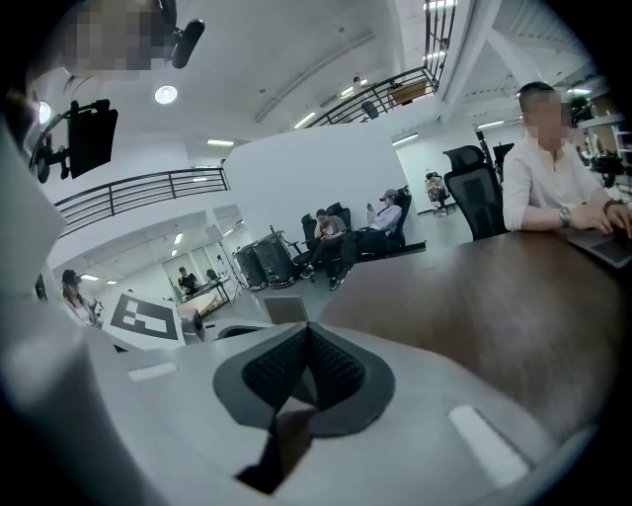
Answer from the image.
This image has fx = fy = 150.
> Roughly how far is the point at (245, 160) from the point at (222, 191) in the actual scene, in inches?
approx 44.2 in
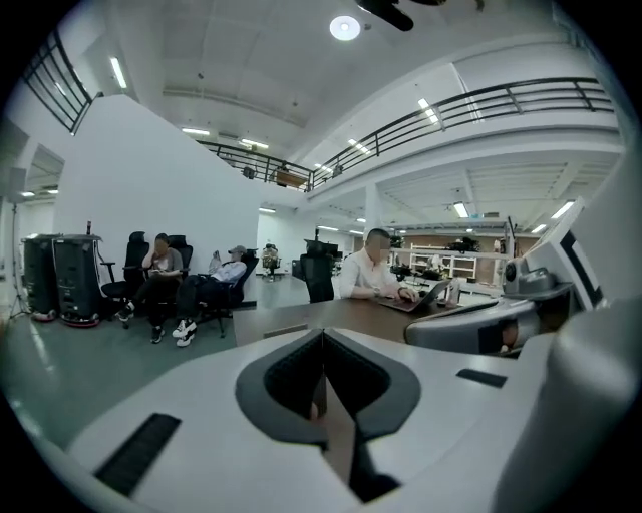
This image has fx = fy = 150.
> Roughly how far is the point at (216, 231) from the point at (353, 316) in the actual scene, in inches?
approx 89.7 in
